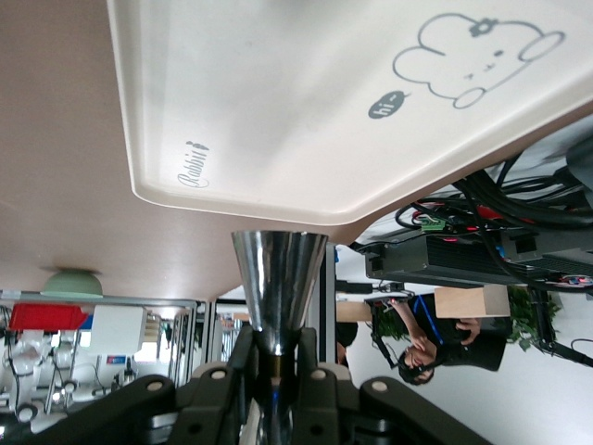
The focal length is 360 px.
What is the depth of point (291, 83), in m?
0.189
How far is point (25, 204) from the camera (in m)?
0.390
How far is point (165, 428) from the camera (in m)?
0.106
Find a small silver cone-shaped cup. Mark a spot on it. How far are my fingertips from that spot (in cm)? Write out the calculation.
Where the fingertips would meet: at (276, 362), depth ~ 16.4 cm
Small silver cone-shaped cup: at (279, 261), depth ~ 13.7 cm
Ahead = object depth - fingertip depth = 13.7 - 16.4 = -2.7 cm
Right of the fingertips ~ 0.3 cm
Down from the fingertips ~ -4.9 cm
Straight-line distance = sqrt(ahead**2 + right**2 + down**2) = sqrt((-2.7)**2 + 0.3**2 + (-4.9)**2) = 5.6 cm
